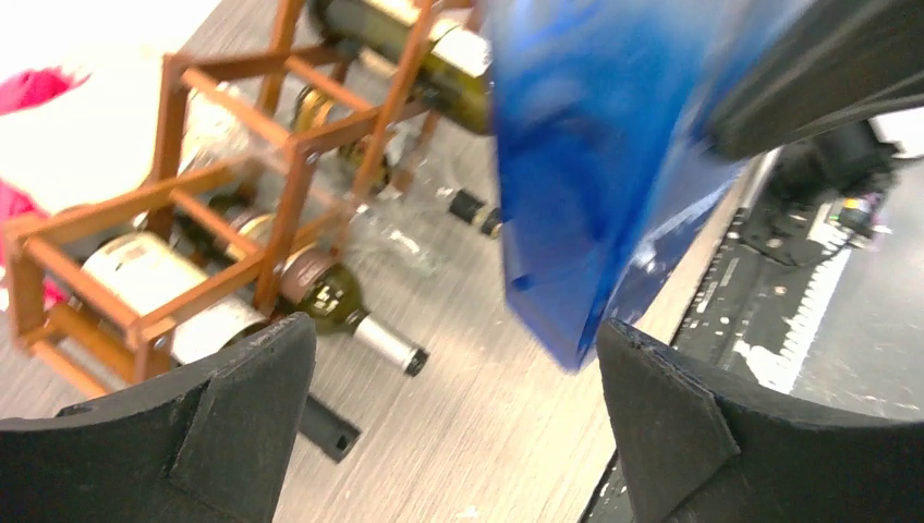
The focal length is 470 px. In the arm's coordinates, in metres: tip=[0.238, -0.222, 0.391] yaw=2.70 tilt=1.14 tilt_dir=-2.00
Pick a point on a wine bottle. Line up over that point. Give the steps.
Wine bottle: pixel (318, 286)
Where the gripper would land: (463, 371)
Error right in the image ≈ -0.131 m
Error up in the image ≈ 0.071 m
Image right, in the arm's axes = (cos(yaw), sin(yaw)) = (cos(2.70), sin(2.70)) = (-0.904, 0.427)
Image up, in the arm's axes = (-sin(yaw), cos(yaw)) = (-0.427, -0.904)
Move = error right × image right + error up × image up = -0.131 × (-0.904, 0.427) + 0.071 × (-0.427, -0.904) = (0.088, -0.120) m
Target = tip + move = (0.238, -0.222) + (0.088, -0.120) = (0.326, -0.342) m
Distance to move = √(0.088² + (-0.120)²) = 0.149 m
Lined up before the move (within 0.02 m)? 0.149 ≥ 0.02, so no
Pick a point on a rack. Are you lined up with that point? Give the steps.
Rack: pixel (145, 343)
Where the gripper would land: (463, 371)
Error right in the image ≈ -0.195 m
Error up in the image ≈ 0.006 m
Image right, in the arm's axes = (cos(yaw), sin(yaw)) = (cos(2.70), sin(2.70)) = (-0.904, 0.427)
Image up, in the arm's axes = (-sin(yaw), cos(yaw)) = (-0.427, -0.904)
Move = error right × image right + error up × image up = -0.195 × (-0.904, 0.427) + 0.006 × (-0.427, -0.904) = (0.174, -0.089) m
Target = tip + move = (0.238, -0.222) + (0.174, -0.089) = (0.412, -0.311) m
Distance to move = √(0.174² + (-0.089)²) = 0.195 m
Lined up (within 0.02 m)? 0.195 ≥ 0.02, so no
